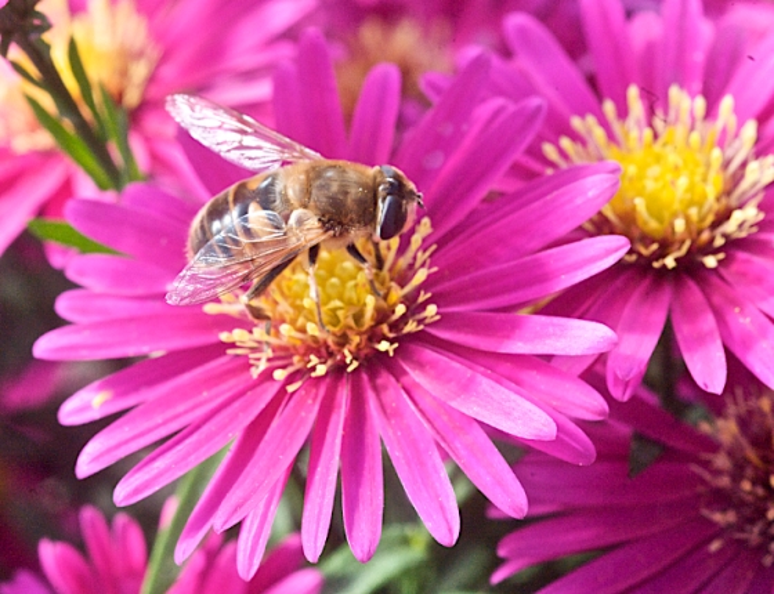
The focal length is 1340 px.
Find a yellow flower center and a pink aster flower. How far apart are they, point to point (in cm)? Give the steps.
Yellow flower center: at (337, 307), depth ~ 8.5 cm
Pink aster flower: at (366, 340), depth ~ 8.3 cm
Difference in the image plane ~ 0.3 cm
Depth difference = 8.5 - 8.3 = 0.2 cm
Total distance = sqrt(difference in the image plane**2 + depth difference**2) = sqrt(0.3**2 + 0.2**2) = 0.4 cm
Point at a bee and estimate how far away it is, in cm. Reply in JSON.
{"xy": [279, 207], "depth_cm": 8.0}
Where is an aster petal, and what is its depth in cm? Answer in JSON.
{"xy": [527, 275], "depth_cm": 7.7}
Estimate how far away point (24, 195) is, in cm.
10.0
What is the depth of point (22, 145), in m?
0.11
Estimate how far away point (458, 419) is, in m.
0.07
